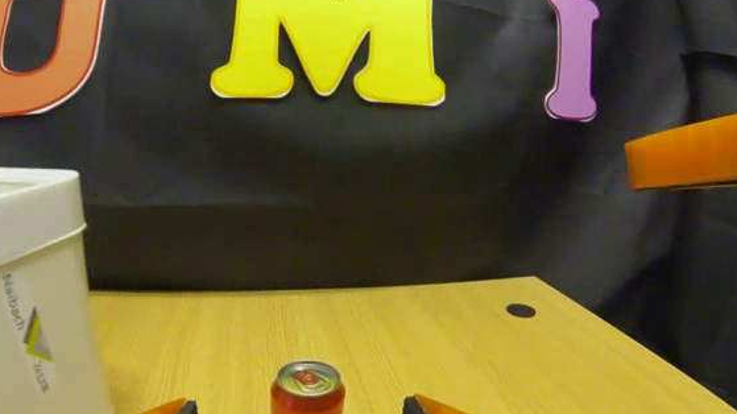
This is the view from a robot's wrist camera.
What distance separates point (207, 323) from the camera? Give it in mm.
Roughly 560 millimeters
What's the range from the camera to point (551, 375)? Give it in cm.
Roughly 47.3 centimeters
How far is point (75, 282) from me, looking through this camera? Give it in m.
Roughly 0.252 meters
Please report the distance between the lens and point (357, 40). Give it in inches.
Roughly 23.0 inches
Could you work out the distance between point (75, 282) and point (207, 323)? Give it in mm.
Roughly 336 millimeters
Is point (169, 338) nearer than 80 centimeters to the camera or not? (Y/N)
Y
